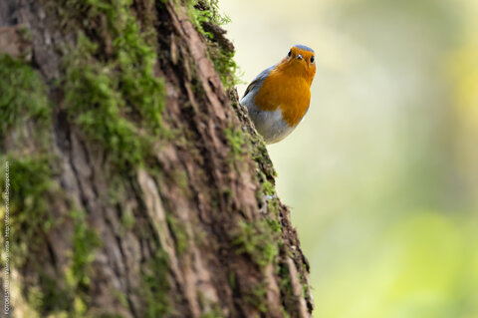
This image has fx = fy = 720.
[request] How far is the robin from me, looking through this camera in millimetres? Format: JSON
[reply] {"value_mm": 691}
[request] What is the distance between the camera and the spot at pixel (217, 228) in millimetres? Format: JSON
[reply] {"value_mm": 404}
[request] Checking: how far is the spot at pixel (46, 44) from my camera right now in millimetres? Format: JSON
[reply] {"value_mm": 398}
[request] What's the camera's distance to the spot at pixel (160, 259) in millimetres? Format: JSON
[reply] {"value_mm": 387}
[request] Give me the depth of the spot at pixel (23, 115). (in millimetres) Format: JSON
[reply] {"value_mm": 391}
